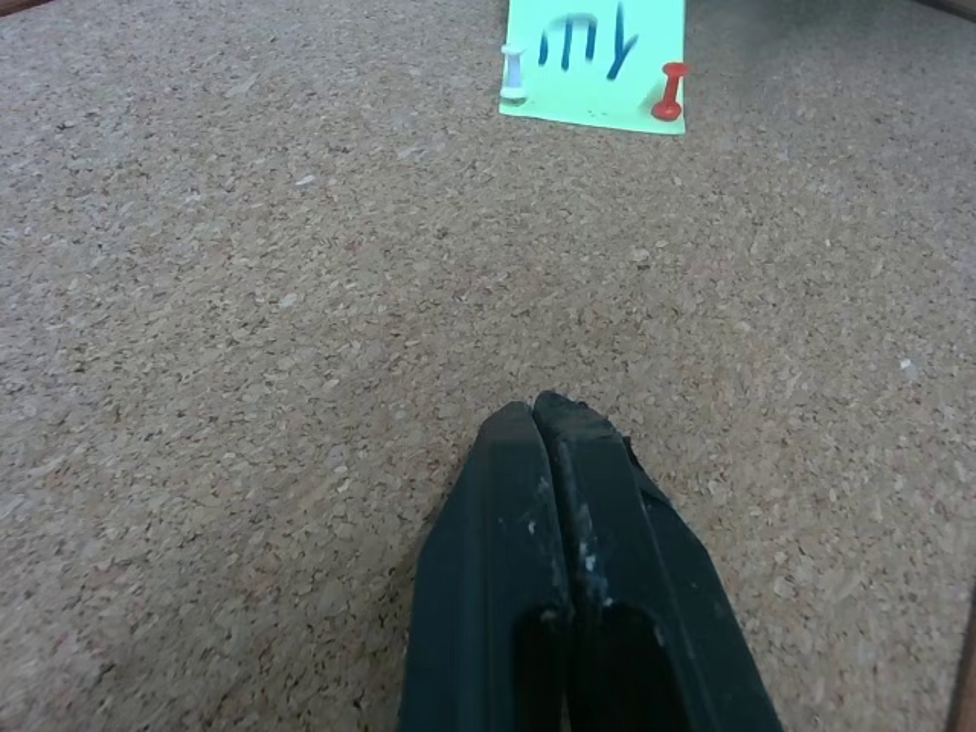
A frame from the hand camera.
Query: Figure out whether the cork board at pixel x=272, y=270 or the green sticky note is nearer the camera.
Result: cork board
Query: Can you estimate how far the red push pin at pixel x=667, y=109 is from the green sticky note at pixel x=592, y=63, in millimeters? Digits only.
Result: 29
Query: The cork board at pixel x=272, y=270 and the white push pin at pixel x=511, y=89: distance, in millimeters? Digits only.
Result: 83
